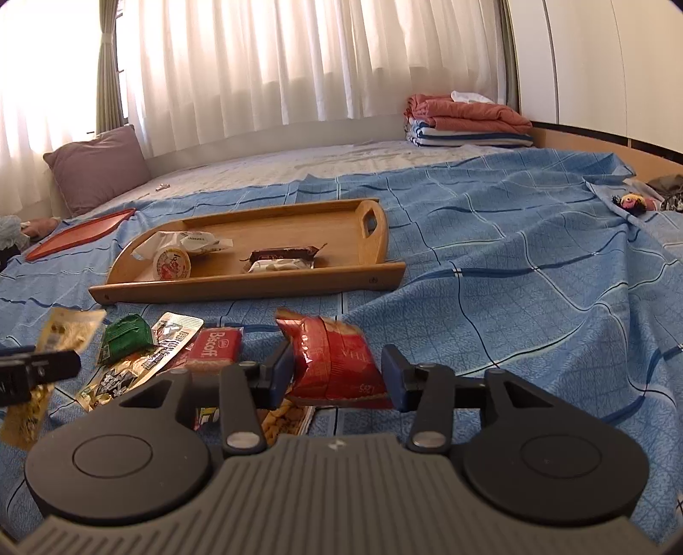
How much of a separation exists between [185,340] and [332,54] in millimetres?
1610

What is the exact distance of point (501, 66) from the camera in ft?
4.31

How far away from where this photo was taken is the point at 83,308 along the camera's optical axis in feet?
0.98

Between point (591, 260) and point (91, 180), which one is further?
point (91, 180)

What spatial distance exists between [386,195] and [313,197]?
13.9 centimetres

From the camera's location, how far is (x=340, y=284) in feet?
0.96

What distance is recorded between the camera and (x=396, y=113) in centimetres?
151.5

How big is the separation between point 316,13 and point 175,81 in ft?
2.80

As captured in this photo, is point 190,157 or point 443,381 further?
point 190,157

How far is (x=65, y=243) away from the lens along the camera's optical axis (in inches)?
25.16

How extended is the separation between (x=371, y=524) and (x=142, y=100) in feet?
6.82

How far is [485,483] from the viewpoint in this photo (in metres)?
0.04

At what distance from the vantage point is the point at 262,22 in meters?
1.25

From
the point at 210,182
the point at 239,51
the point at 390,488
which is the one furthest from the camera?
the point at 239,51

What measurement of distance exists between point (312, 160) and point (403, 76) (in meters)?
0.80

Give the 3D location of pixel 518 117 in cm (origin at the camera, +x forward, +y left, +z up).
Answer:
(111.5, -78.9, 67.6)

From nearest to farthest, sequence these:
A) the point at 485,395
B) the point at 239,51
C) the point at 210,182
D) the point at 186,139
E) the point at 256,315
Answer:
the point at 485,395, the point at 256,315, the point at 210,182, the point at 239,51, the point at 186,139

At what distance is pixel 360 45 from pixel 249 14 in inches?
24.38

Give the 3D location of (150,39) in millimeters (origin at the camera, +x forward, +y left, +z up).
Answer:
(1233, 1096, 1353)

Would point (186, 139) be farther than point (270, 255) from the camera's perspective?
Yes

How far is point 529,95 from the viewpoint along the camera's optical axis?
1.13 m

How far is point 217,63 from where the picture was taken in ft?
4.44

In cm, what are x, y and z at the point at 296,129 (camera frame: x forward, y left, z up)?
(154.9, 21.7, 74.6)
